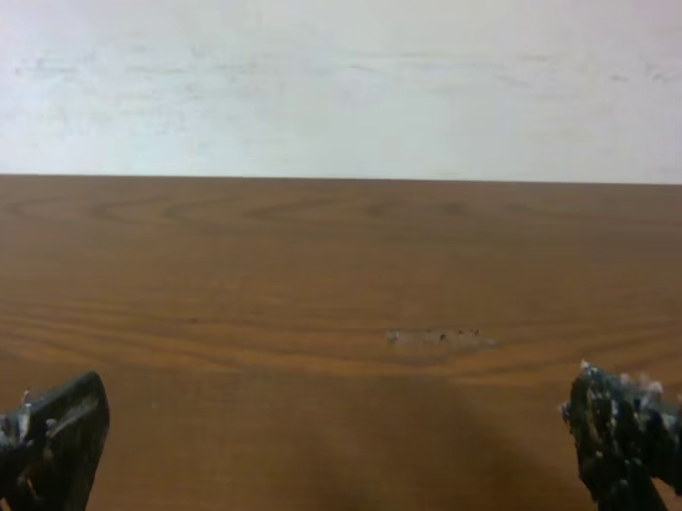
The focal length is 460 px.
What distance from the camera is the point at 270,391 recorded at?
12.18 inches

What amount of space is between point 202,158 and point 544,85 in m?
0.415

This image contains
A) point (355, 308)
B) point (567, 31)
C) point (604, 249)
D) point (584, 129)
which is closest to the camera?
point (355, 308)

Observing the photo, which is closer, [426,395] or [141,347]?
[426,395]

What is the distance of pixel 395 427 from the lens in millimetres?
284

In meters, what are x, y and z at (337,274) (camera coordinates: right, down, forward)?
(-0.003, 0.017, 0.422)

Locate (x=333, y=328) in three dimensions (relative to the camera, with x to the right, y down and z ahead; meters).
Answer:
(-0.006, 0.057, 0.361)

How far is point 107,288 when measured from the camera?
0.408 metres

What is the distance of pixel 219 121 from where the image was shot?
1.835 ft

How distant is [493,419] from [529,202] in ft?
1.048

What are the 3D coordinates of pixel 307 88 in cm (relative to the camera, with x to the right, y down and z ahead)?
(-3.9, -19.4, 53.2)

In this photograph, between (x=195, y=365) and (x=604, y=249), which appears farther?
(x=604, y=249)

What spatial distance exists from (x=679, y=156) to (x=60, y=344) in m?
0.670

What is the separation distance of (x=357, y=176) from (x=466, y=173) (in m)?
0.135

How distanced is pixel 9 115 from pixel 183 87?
9.52 inches

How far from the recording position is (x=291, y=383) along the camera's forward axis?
31.4 cm

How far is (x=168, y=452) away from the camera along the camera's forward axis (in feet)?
0.889

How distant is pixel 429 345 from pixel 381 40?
13.44 inches

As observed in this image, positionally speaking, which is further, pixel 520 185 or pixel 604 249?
pixel 520 185

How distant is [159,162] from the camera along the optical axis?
59.3cm

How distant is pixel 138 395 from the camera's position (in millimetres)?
307

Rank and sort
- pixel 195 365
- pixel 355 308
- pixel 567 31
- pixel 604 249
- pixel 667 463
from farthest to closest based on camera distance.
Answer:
pixel 567 31, pixel 604 249, pixel 355 308, pixel 195 365, pixel 667 463

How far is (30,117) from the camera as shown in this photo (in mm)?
574
